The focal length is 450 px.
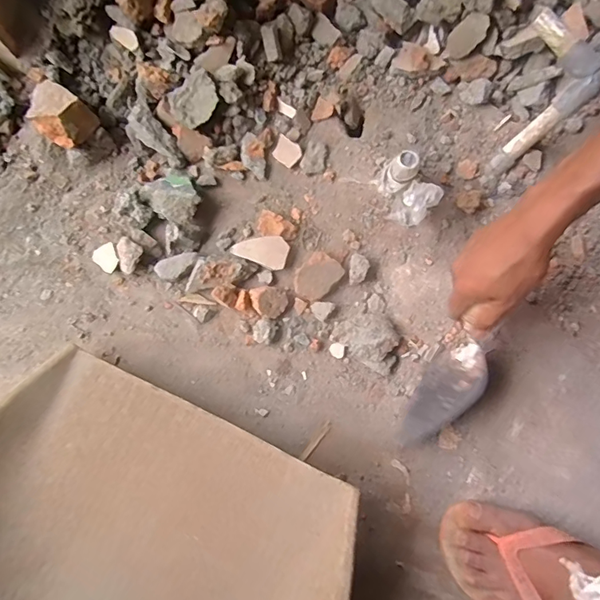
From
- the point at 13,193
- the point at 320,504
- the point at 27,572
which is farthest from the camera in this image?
the point at 13,193

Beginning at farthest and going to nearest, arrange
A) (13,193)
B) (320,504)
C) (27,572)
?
(13,193) > (27,572) > (320,504)

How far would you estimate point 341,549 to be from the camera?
1.275ft

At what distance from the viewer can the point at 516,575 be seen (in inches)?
17.42

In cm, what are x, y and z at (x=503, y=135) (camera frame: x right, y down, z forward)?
(26.1, -21.1, 57.4)

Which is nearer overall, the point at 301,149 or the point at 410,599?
the point at 410,599

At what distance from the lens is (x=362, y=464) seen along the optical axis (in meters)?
0.505

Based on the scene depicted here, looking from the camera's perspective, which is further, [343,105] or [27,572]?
[343,105]

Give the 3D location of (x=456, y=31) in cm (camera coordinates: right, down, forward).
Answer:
(20.0, -34.4, 57.2)

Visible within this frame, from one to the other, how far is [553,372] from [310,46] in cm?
50.8

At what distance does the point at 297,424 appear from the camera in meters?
0.522

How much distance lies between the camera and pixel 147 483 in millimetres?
469

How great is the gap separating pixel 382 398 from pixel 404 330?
0.086 m

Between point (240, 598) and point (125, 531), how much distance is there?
14.0 cm

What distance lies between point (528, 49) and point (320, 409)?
525 millimetres

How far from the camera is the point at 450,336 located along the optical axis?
0.532m

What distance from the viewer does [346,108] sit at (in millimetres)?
588

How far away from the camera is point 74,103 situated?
1.732ft

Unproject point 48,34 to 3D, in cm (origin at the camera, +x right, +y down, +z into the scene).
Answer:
(-31.1, -32.8, 55.2)

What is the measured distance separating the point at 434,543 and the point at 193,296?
39.1 centimetres

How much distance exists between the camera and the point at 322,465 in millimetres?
500

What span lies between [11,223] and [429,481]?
59.8 centimetres
